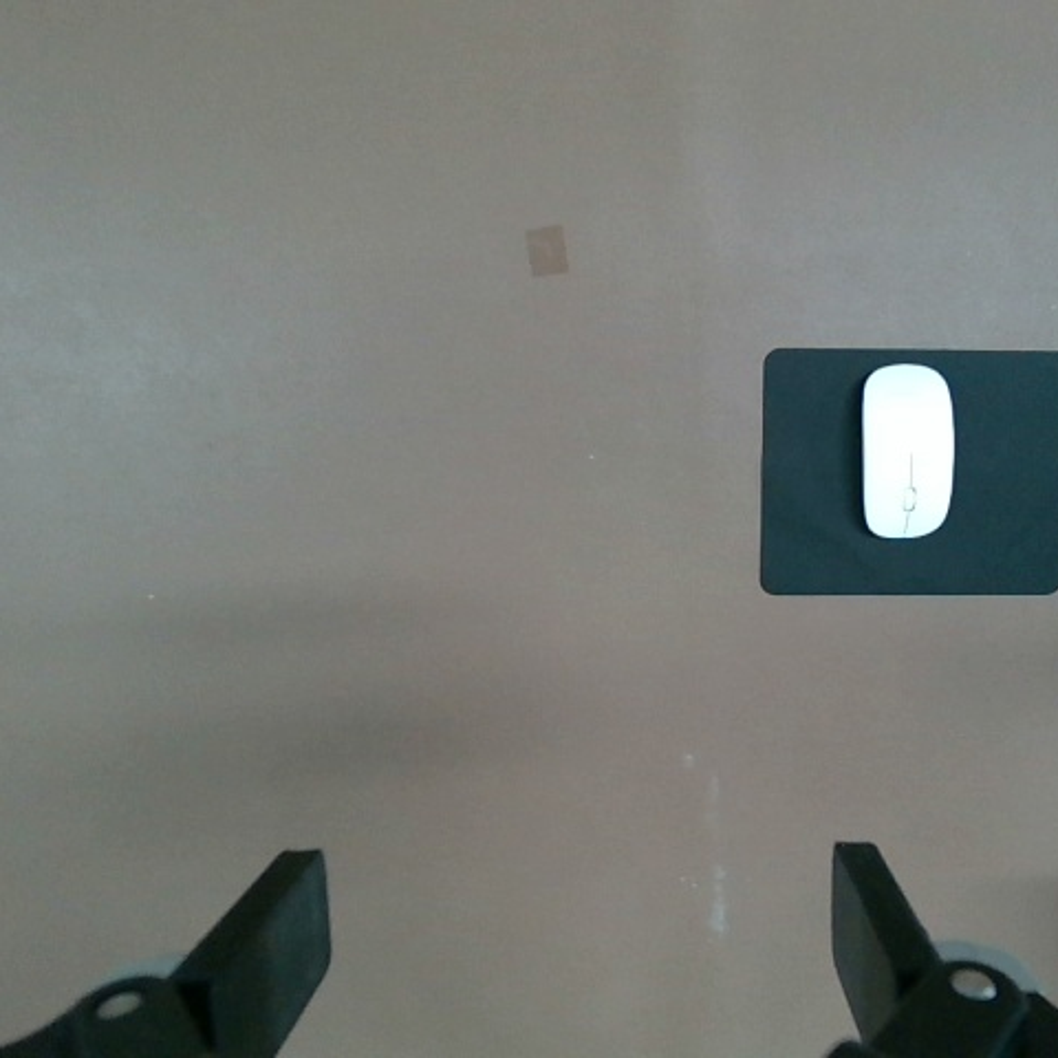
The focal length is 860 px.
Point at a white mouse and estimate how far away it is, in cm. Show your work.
Position in the image: (907, 406)
Edges: (908, 364), (908, 538)
Apparent span = 538 - 364 = 174 px
Actual span: about 11.4 cm
Distance from the camera = focal length * actual span / apparent span = 860 * 11.4 / 174 = 56.3 cm
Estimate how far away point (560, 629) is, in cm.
57.7
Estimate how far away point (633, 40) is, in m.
0.523
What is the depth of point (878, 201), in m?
0.543
